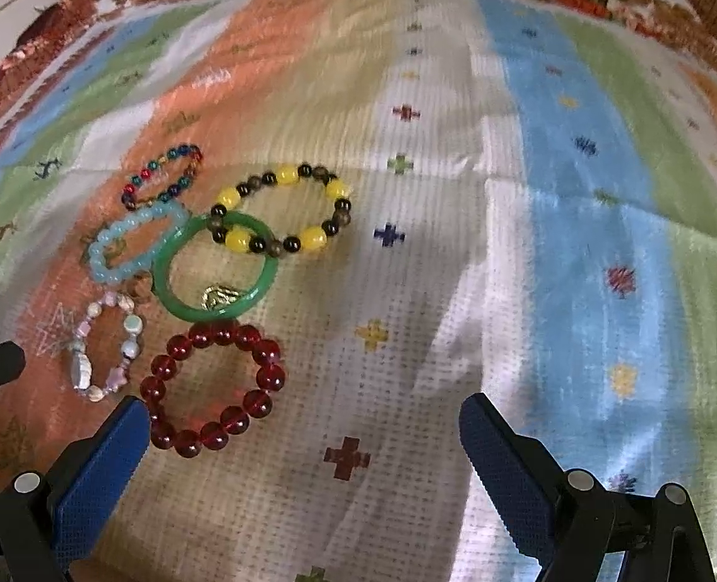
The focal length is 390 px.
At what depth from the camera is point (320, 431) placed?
16.2cm

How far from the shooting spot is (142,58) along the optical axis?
1.222 ft

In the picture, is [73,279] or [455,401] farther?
[73,279]

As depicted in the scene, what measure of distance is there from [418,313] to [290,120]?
0.178 meters

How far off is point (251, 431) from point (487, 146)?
222 mm

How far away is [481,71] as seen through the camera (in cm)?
28.8

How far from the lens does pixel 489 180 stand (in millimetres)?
223

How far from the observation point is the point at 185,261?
211 mm

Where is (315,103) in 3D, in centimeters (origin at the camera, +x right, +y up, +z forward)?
(-3.0, 14.6, 27.6)

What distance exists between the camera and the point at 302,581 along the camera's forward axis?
126 mm

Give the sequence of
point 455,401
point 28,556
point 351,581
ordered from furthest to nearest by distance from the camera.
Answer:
point 455,401
point 351,581
point 28,556

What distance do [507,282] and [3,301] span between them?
1.120 ft

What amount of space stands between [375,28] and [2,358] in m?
0.431

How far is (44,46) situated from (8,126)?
0.361m

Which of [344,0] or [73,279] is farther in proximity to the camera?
[344,0]

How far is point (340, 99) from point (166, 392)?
0.241 metres

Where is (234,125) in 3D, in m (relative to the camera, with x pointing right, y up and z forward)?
(-0.094, 0.131, 0.274)

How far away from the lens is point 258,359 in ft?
0.571

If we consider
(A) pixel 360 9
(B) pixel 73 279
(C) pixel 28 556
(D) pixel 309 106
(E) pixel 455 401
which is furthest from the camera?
(A) pixel 360 9

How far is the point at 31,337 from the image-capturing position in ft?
0.607

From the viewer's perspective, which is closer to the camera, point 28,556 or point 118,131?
point 28,556

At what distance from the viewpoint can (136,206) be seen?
0.783 ft

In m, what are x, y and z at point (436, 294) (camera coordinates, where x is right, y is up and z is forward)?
(0.039, -0.001, 0.190)
